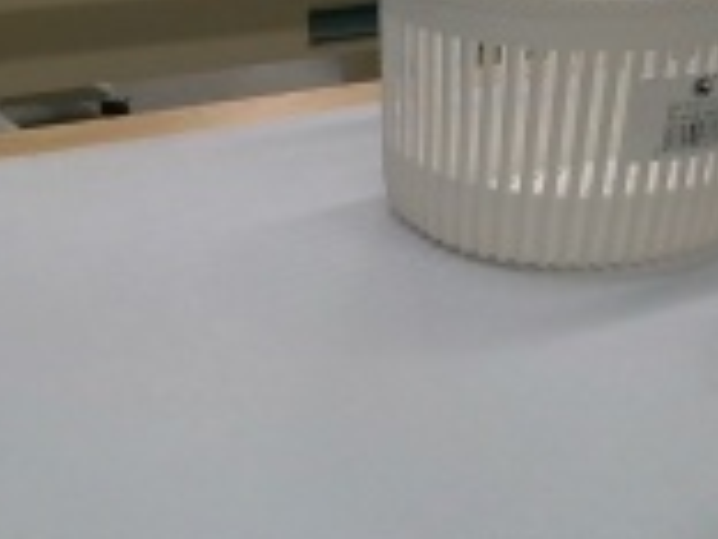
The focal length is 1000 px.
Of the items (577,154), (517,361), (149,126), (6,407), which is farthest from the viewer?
(149,126)

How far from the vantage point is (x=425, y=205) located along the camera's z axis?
37.7 cm

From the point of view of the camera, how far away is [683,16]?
1.055ft

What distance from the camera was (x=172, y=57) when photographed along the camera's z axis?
1.548m

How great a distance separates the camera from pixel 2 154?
1.689ft

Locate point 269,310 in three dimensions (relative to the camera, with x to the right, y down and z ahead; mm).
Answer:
(-31, 13, 338)

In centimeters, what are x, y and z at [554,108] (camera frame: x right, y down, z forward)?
(6.4, -5.4, 33.6)

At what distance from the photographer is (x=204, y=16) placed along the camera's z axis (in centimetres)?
154.2

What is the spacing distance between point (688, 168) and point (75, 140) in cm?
32.6

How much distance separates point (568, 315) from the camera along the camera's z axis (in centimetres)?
34.2

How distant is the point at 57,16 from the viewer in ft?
4.711

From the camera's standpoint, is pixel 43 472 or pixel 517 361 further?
pixel 517 361

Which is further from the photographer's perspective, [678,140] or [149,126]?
[149,126]

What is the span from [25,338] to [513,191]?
0.564 ft

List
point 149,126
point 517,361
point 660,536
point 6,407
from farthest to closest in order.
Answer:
point 149,126
point 517,361
point 6,407
point 660,536

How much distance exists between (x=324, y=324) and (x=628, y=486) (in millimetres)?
109

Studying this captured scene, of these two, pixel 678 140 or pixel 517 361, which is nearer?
pixel 517 361

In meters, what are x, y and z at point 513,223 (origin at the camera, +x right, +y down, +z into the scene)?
(0.053, -0.017, 0.359)

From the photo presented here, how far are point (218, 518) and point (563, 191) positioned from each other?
0.554ft

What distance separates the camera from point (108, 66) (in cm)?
150.6

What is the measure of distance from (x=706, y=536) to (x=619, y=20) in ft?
0.514

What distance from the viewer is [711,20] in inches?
12.86

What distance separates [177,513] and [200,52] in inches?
54.81
